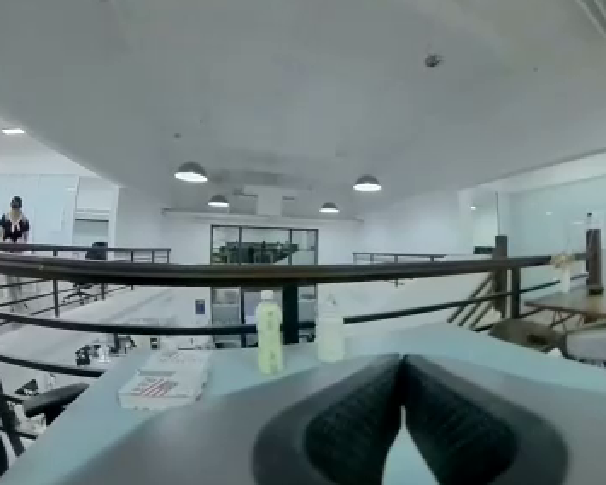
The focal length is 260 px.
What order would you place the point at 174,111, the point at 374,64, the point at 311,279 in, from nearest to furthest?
1. the point at 311,279
2. the point at 374,64
3. the point at 174,111

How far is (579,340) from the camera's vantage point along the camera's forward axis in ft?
0.444

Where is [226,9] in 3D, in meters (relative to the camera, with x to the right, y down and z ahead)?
(-1.072, -2.522, 2.410)

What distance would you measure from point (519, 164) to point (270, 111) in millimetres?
4244

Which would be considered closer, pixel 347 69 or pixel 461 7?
pixel 461 7

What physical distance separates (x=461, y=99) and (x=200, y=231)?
22.947 ft

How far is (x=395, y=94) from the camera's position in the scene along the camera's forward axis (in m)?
3.616

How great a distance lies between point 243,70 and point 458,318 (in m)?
4.676

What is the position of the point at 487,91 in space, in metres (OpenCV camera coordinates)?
(2.666, -2.398, 2.890)

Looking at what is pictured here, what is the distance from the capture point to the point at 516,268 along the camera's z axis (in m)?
1.303

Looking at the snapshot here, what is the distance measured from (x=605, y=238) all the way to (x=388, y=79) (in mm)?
4554

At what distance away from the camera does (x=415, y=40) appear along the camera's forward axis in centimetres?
243.5

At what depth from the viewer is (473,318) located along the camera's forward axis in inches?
119.47

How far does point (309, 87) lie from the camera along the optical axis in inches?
148.98

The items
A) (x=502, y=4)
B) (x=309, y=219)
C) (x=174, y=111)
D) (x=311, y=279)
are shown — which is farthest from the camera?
(x=309, y=219)

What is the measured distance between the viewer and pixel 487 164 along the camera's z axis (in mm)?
3098

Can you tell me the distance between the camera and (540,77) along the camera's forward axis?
2.025m

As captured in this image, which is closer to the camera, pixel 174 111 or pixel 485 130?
pixel 485 130

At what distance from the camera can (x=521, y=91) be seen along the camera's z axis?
7.670 feet

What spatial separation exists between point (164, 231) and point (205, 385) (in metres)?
7.288

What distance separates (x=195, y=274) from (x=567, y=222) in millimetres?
5433

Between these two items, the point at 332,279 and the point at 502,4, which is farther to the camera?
the point at 502,4

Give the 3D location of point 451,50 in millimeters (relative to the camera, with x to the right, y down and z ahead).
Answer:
(1699, -2505, 2412)
